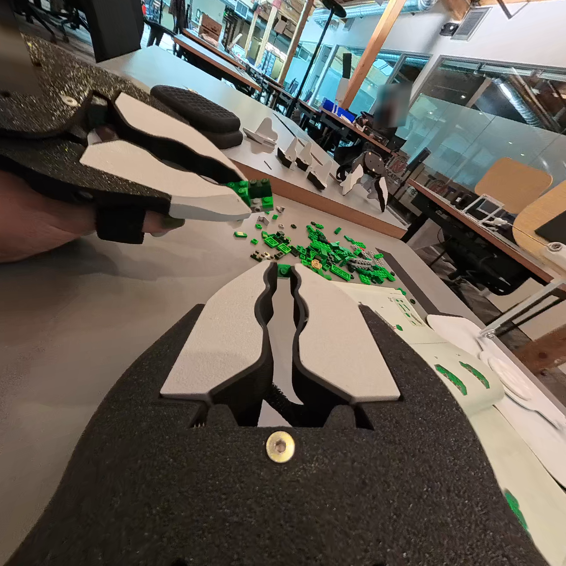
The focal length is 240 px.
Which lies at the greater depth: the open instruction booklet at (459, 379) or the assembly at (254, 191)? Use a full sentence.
Seen from the camera, of the open instruction booklet at (459, 379) and the assembly at (254, 191) the further one is the open instruction booklet.
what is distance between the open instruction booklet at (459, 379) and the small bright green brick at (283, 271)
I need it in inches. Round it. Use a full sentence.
A string stretched from the open instruction booklet at (459, 379) to the small bright green brick at (283, 271) would measure 9 in.
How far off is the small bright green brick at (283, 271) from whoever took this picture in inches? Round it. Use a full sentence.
The photo places the small bright green brick at (283, 271) at a depth of 6 in.
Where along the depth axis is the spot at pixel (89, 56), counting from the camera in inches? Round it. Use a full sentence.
The distance between the camera and the spot at pixel (89, 56) comes out to 115 in.
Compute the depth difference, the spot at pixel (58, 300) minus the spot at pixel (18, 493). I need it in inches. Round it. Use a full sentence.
The additional distance from the camera to the spot at pixel (58, 300), beyond the spot at pixel (18, 493), is 2 in.
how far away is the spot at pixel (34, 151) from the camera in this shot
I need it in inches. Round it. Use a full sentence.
The distance from the camera to the spot at pixel (34, 151) is 4 in.
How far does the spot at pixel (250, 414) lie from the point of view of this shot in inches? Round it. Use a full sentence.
From the lens, the spot at pixel (250, 414) is about 6 in away.
